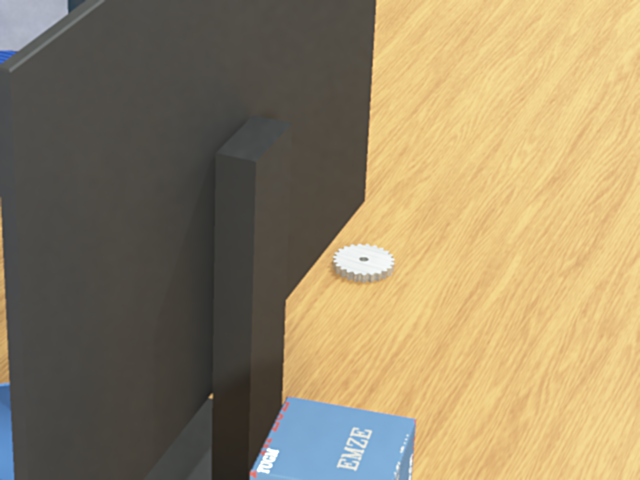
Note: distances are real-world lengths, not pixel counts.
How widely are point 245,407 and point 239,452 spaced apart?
0.114 ft

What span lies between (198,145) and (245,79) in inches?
2.66

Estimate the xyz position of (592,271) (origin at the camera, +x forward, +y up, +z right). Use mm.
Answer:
(1550, -26, 221)

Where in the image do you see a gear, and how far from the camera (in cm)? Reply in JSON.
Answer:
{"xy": [363, 263], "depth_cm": 153.2}

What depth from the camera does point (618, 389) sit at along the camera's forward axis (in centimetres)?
140.1

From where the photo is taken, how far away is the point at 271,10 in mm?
1132

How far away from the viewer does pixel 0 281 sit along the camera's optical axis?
4.922 ft

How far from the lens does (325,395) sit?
1380 mm

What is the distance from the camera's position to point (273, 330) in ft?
3.867

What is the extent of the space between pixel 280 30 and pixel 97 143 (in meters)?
0.243

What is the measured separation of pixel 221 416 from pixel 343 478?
20.9cm

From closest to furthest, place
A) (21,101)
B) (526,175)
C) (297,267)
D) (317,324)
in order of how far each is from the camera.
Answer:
(21,101), (297,267), (317,324), (526,175)

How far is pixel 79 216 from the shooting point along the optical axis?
93.9 centimetres

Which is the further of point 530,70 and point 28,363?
point 530,70

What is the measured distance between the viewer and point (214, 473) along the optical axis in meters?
1.202

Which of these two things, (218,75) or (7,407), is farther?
(7,407)

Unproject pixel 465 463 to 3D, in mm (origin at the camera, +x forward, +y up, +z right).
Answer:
(1314, -154, 100)

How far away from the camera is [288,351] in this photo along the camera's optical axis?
1429 millimetres
